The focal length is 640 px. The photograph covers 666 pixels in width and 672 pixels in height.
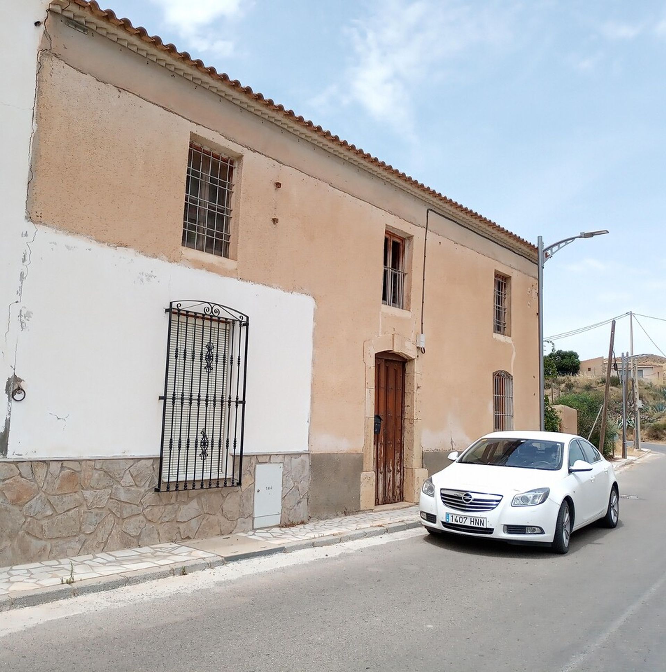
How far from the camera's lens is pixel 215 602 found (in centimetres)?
560

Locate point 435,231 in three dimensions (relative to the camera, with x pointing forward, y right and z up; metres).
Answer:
(12.82, 2.05, 2.09)

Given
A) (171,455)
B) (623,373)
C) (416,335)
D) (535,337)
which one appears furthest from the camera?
(623,373)

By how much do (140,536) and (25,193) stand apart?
3.92m

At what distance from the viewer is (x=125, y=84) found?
7.49m

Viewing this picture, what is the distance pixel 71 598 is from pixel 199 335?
11.6ft

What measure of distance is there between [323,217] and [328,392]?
2.74 metres

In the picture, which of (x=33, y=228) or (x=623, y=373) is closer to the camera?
(x=33, y=228)

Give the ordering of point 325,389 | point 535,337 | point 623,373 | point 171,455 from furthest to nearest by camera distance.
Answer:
point 623,373, point 535,337, point 325,389, point 171,455

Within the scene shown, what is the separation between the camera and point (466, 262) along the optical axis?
1370 cm

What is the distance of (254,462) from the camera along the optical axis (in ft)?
28.5

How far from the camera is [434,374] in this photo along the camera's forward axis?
12.4 m

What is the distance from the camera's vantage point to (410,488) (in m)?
11.7

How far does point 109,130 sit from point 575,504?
286 inches

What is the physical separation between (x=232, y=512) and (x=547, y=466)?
4189 millimetres

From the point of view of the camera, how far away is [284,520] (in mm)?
9031

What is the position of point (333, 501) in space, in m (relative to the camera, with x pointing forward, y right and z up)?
(9.86, 0.01, -2.54)

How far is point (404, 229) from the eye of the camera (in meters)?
11.9

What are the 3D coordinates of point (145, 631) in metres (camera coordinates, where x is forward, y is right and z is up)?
(4.80, -1.40, -2.21)

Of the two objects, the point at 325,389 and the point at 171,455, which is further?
the point at 325,389

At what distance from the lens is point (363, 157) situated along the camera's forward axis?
1060cm

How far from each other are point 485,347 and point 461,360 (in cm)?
117
